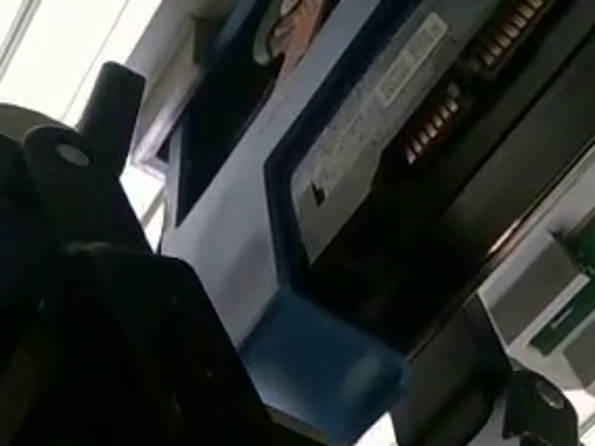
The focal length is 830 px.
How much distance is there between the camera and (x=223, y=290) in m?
0.119

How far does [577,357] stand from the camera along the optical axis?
0.293m

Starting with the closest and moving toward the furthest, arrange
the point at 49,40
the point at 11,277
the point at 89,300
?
the point at 89,300, the point at 11,277, the point at 49,40

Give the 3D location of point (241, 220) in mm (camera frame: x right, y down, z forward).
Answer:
(-9, 0, 125)

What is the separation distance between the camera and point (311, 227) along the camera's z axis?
111mm

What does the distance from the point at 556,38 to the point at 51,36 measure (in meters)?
0.178

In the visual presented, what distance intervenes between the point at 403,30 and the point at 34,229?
0.057m

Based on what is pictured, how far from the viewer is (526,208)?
0.102 meters

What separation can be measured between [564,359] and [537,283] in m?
0.042

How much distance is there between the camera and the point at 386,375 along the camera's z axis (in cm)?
10.7

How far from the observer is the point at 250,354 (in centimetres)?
10.5

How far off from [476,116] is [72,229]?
0.049 metres

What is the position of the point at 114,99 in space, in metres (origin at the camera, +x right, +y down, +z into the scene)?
(-0.030, -0.020, 0.136)

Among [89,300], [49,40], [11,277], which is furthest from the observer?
[49,40]

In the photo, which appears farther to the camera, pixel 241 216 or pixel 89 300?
pixel 241 216

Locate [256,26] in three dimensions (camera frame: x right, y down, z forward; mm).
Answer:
(-10, -47, 196)

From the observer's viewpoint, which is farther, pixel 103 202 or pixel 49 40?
pixel 49 40

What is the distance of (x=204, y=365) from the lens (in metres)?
0.081

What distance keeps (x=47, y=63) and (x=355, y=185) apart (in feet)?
0.531

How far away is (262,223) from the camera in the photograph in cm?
11.7

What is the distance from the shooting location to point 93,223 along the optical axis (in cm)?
9.9

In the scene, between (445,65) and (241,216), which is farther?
(241,216)

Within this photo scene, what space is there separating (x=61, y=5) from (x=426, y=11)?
0.495 feet
